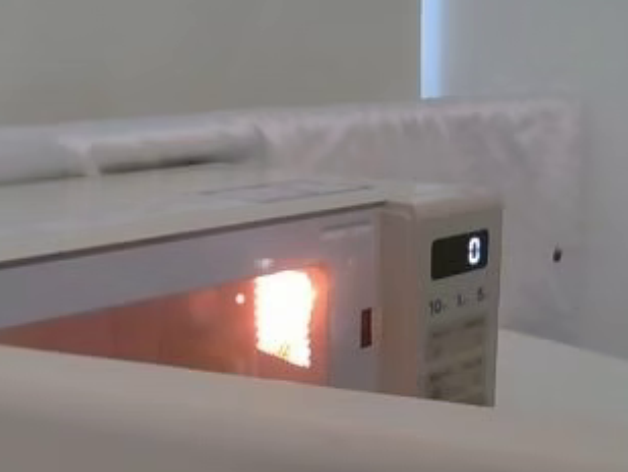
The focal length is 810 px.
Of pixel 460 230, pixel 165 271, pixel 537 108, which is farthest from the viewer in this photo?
pixel 537 108

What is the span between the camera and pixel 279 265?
0.413 meters

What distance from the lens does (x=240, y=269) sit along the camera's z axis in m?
0.392

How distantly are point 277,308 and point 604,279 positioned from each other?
781 mm

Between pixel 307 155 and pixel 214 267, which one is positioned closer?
pixel 214 267

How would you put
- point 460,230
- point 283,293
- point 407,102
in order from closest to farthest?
point 283,293 → point 460,230 → point 407,102

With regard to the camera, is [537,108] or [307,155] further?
[537,108]

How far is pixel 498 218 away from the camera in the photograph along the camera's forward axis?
0.507 metres

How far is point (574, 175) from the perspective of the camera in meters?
1.100

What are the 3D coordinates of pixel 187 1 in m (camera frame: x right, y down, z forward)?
(-0.130, -0.240, 0.827)

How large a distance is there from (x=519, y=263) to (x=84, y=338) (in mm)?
801

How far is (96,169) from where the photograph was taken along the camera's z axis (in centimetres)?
63.5

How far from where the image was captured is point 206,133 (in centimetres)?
71.8

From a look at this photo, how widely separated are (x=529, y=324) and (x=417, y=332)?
2.135 feet

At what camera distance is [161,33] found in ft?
2.657

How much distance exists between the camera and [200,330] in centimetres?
38.3

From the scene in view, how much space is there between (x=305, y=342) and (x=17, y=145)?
30.1 cm

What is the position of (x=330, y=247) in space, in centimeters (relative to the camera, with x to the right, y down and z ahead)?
(0.8, 0.6, 44.0)

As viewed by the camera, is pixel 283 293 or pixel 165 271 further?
pixel 283 293

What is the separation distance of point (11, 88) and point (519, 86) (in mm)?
676

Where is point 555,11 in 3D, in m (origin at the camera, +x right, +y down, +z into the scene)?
(0.297, -0.279, 1.070)

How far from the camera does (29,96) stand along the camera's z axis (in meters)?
0.714

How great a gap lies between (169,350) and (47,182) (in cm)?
29.1
